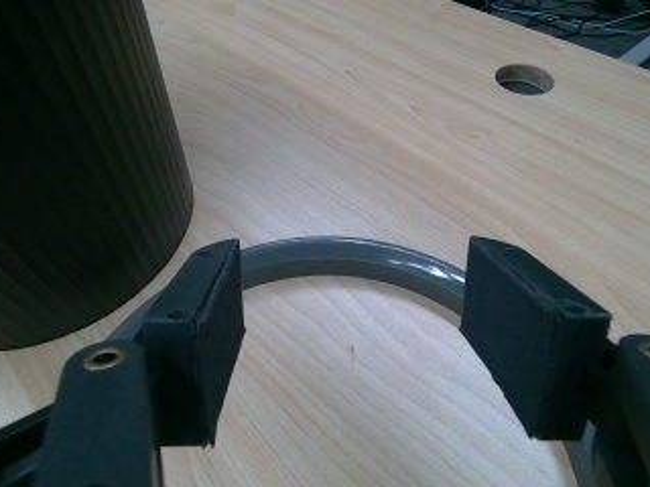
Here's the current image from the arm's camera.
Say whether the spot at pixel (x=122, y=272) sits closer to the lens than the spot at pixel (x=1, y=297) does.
no
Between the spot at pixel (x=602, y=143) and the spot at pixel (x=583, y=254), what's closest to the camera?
the spot at pixel (x=583, y=254)
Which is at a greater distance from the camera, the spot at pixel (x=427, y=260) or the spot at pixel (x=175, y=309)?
the spot at pixel (x=427, y=260)
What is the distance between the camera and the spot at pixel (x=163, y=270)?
~10.8 inches
